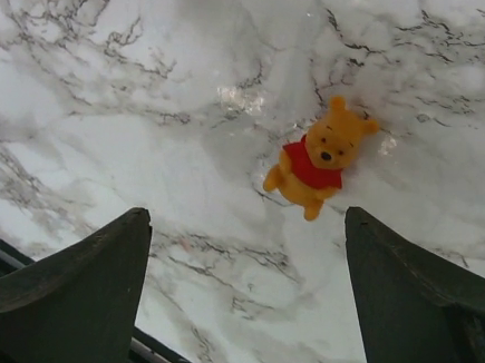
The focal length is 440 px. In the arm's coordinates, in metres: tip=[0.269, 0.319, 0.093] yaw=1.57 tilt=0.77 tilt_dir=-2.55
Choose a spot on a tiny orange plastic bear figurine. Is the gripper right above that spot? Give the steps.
Tiny orange plastic bear figurine: pixel (322, 157)
Going straight down, the gripper lands at: (305, 179)
Error right in the picture ≈ 0.007 m
Error up in the picture ≈ 0.011 m
Picture right, in the arm's axes = (cos(yaw), sin(yaw)) = (cos(1.57), sin(1.57)) = (0.001, 1.000)
Picture up, in the arm's axes = (-sin(yaw), cos(yaw)) = (-1.000, 0.001)
Move = error right × picture right + error up × picture up = 0.007 × (0.001, 1.000) + 0.011 × (-1.000, 0.001) = (-0.011, 0.007) m
Goal = tip + move = (0.269, 0.319) + (-0.011, 0.007) = (0.258, 0.326) m
Distance to move = √((-0.011)² + 0.007²) = 0.013 m
Lined up (within 0.02 m)? 0.013 < 0.02, so yes
